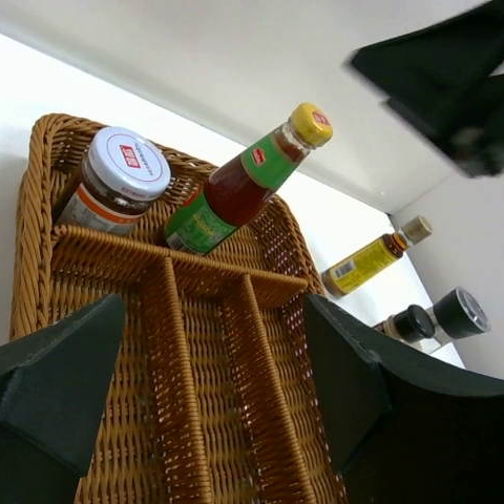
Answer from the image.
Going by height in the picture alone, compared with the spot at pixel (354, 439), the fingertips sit higher.
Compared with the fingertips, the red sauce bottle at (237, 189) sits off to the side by 15 mm to the right.
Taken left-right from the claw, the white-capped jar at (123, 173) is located 64 mm to the left.
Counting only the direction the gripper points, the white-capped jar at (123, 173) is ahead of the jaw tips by 140 mm.
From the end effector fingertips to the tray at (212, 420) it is 215 mm.
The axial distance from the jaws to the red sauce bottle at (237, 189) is 169 mm.
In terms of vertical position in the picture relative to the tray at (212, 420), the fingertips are further up.
